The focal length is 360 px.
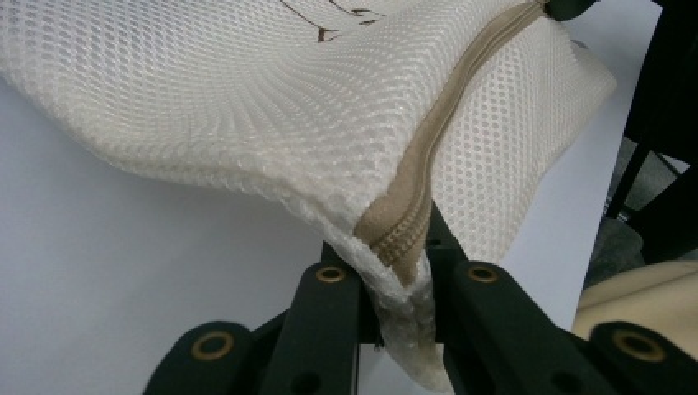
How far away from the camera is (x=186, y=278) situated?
12.2 centimetres

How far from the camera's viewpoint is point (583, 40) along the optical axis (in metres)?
0.290

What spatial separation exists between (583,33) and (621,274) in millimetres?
199

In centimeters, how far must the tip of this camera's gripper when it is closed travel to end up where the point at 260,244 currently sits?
4.9

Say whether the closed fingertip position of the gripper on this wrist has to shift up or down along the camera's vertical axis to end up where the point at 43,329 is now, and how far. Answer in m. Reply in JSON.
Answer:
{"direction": "down", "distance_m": 0.031}

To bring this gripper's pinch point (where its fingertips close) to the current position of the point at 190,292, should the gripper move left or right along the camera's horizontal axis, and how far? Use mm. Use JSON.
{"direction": "left", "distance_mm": 63}

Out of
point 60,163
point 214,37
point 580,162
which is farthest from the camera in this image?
point 580,162

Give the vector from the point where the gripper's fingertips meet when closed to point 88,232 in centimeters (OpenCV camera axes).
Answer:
(-9.8, 0.4, 0.7)

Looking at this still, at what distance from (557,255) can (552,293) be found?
0.022 metres

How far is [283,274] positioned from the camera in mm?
133

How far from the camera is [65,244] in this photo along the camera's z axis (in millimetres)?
117

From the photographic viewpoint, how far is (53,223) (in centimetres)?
11.9

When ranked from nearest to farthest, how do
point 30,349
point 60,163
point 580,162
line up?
point 30,349 → point 60,163 → point 580,162

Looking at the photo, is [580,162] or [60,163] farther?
[580,162]

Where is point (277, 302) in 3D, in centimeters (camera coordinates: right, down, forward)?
(-2.6, 3.7, 12.7)

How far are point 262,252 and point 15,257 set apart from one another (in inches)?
2.97

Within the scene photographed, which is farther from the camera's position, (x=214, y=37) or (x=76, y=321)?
(x=214, y=37)

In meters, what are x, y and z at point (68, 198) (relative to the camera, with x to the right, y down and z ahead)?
(-0.099, 0.000, 0.124)

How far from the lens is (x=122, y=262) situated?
0.119 metres

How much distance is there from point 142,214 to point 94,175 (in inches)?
0.96

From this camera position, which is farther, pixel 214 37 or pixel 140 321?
pixel 214 37

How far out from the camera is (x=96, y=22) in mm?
123

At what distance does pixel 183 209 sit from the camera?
13.4 cm

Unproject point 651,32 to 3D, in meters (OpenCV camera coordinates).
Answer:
(0.281, -0.154, 0.331)

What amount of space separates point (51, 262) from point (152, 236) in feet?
0.095

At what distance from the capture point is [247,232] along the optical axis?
13.6cm

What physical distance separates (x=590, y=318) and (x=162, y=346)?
8.11 inches
